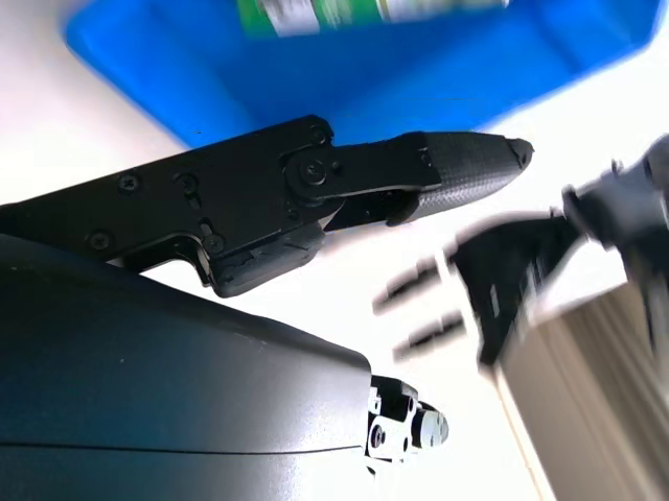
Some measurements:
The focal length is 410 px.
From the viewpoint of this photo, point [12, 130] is 0.25 m away.
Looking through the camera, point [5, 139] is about 0.25 m away.
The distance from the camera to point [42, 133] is 0.26 m.
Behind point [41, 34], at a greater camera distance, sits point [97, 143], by 0.06 m.
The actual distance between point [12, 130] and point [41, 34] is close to 0.07 m.
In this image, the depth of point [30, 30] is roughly 0.21 m.
